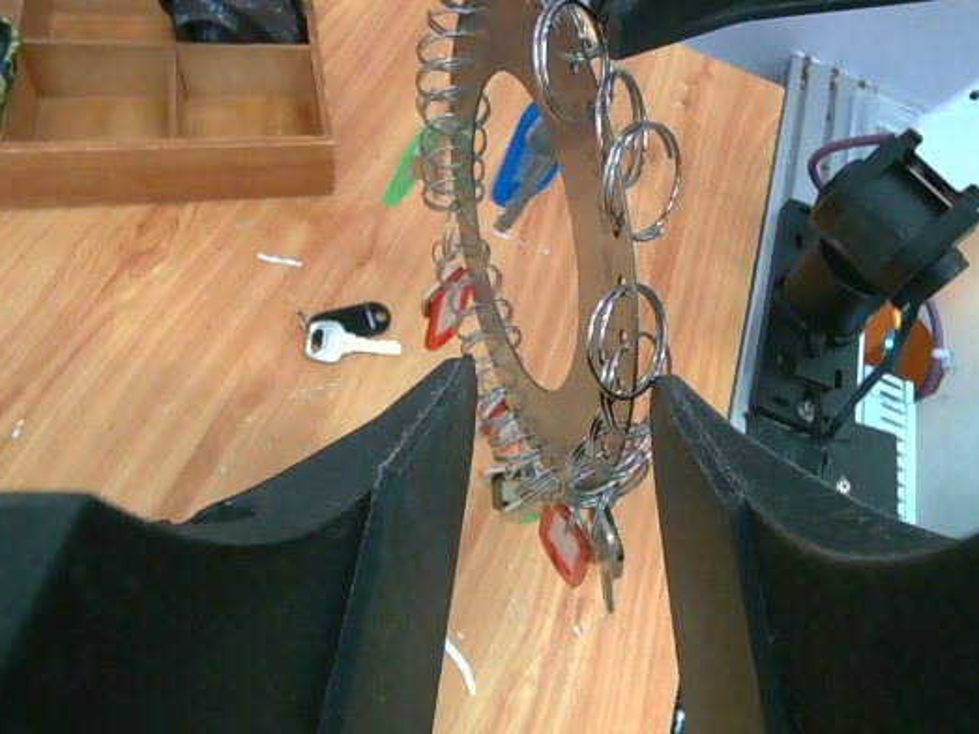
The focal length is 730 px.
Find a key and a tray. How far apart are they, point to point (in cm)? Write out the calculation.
Key: at (332, 341), depth ~ 41.8 cm
Tray: at (124, 115), depth ~ 46.8 cm
Offset across the image ~ 20.8 cm
Depth offset = 46.8 - 41.8 = 5.0 cm
Distance = sqrt(offset across the image**2 + depth offset**2) = sqrt(20.8**2 + 5.0**2) = 21.4 cm
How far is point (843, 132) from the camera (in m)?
0.670
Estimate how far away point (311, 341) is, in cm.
41.7
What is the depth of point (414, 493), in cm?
8.8
